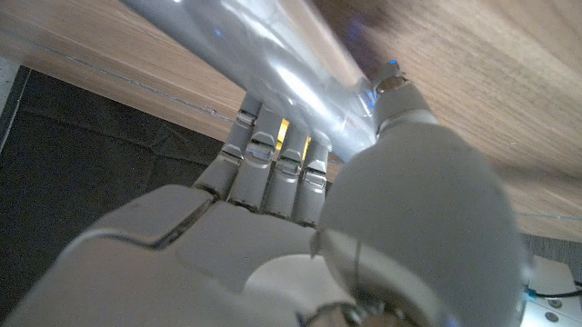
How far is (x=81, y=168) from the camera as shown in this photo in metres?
0.591

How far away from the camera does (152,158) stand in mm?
625

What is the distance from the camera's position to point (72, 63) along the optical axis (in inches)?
15.48

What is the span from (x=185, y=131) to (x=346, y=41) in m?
0.636

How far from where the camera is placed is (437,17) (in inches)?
4.37

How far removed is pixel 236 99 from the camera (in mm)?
302

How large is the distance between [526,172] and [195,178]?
714mm

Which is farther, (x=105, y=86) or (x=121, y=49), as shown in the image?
(x=105, y=86)

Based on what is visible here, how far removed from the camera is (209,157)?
0.656m

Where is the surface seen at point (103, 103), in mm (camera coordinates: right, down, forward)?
(-577, -189, 609)

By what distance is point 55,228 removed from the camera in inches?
22.49

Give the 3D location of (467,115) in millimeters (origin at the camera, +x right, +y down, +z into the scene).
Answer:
(151, -44, 176)

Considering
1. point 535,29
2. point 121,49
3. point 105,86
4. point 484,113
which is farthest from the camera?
point 105,86

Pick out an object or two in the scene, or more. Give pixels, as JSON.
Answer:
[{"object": "roll", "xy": [264, 45]}]

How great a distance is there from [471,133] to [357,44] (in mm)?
150

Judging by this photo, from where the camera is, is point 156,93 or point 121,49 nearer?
point 121,49

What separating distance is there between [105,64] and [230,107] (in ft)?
0.726

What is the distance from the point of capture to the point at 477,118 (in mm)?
176
